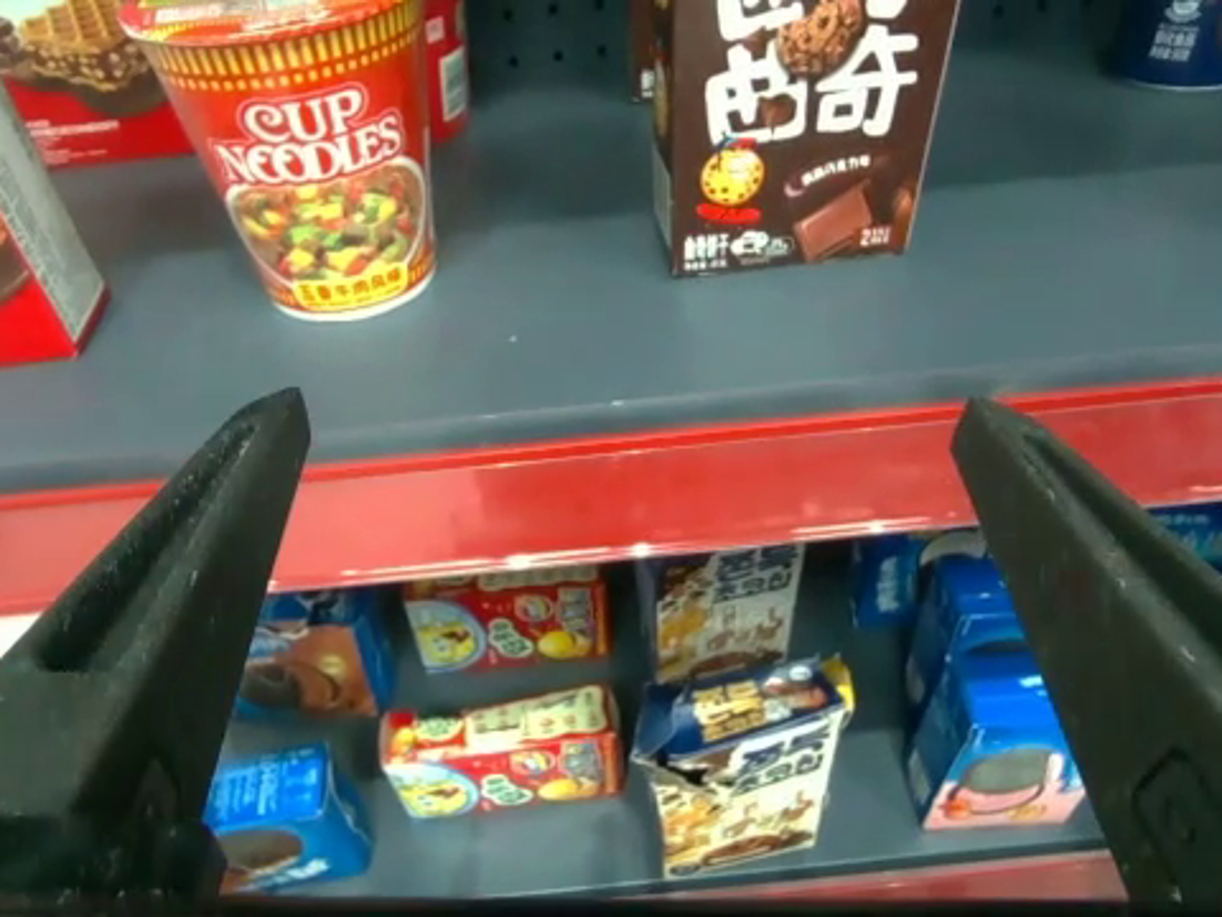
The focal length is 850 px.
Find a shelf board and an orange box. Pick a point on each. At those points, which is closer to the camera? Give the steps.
Shelf board: at (579, 385), depth ≈ 27.3 cm
Orange box: at (523, 752), depth ≈ 56.0 cm
Depths: 27.3 < 56.0
Closer: shelf board
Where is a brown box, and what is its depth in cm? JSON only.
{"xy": [795, 103], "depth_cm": 27.5}
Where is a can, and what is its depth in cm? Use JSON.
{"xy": [1190, 42], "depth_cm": 39.7}
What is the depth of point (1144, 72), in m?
0.415
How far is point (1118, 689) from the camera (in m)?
0.087
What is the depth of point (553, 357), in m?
0.286
